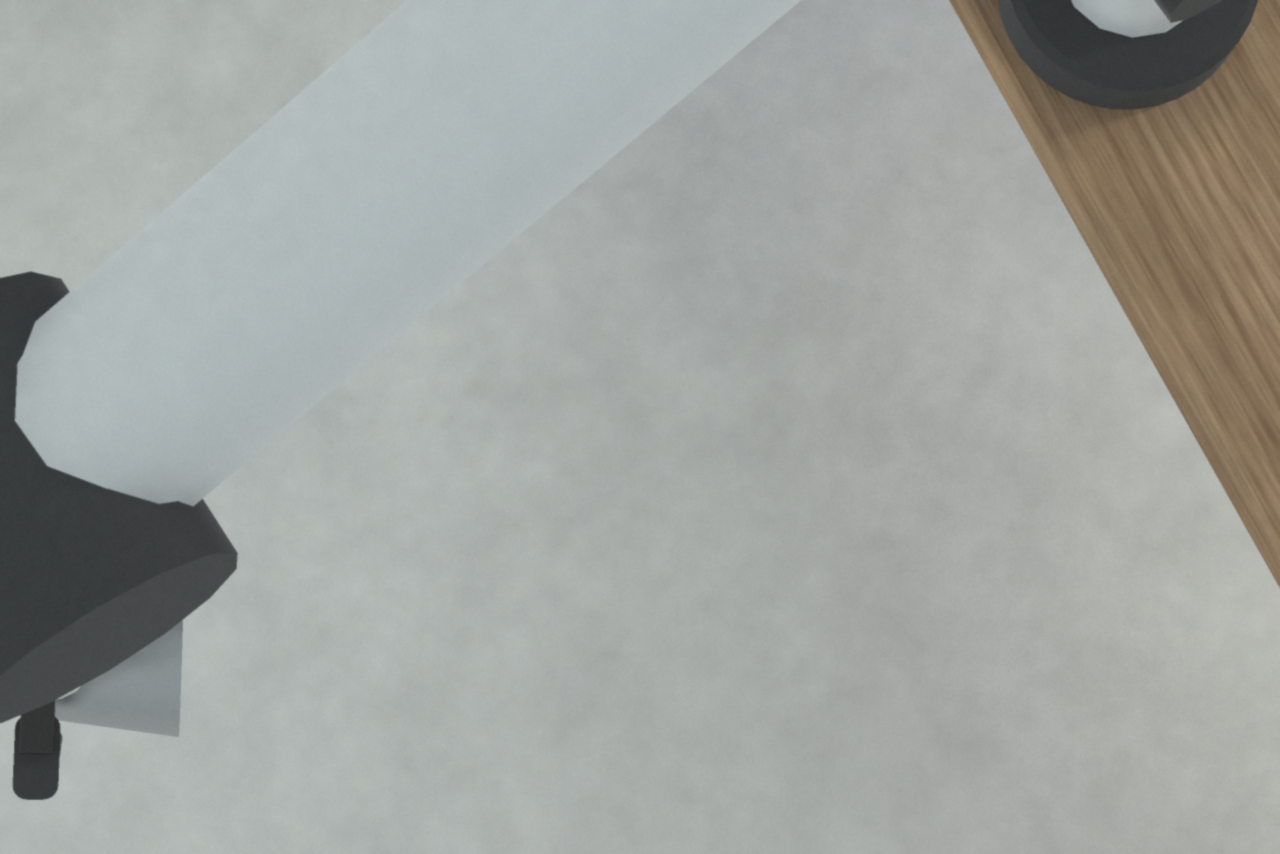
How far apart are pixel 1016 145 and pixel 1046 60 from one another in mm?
771

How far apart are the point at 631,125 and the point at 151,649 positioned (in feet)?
1.190

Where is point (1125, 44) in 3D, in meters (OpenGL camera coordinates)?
(0.209, 0.164, -1.017)

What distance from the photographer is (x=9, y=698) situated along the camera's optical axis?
0.626 metres

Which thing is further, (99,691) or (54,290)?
(99,691)

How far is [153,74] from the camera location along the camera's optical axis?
1806 mm

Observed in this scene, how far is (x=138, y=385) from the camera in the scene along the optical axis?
1.959 feet

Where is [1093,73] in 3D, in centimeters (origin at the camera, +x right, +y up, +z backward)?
(19.5, 15.2, -101.6)

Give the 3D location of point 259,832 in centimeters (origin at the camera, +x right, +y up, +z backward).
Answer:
(-27.5, -29.3, -171.2)

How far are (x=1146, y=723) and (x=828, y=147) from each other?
487 mm

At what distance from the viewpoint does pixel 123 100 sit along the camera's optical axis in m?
1.803

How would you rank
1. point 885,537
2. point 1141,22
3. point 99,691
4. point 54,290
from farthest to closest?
point 885,537, point 1141,22, point 99,691, point 54,290

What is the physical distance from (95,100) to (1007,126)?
0.693 metres

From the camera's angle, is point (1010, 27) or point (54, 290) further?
point (1010, 27)

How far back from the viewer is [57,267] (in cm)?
178.3

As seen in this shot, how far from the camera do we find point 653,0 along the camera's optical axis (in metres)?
0.571

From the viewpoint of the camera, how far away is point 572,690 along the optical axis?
1725 mm

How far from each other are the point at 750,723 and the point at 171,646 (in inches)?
35.32

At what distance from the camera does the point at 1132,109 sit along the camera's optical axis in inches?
41.09

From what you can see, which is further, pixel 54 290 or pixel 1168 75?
pixel 1168 75

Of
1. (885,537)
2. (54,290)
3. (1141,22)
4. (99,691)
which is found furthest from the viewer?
(885,537)

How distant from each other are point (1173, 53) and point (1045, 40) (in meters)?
0.055

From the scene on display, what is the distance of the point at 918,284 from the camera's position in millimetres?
1770
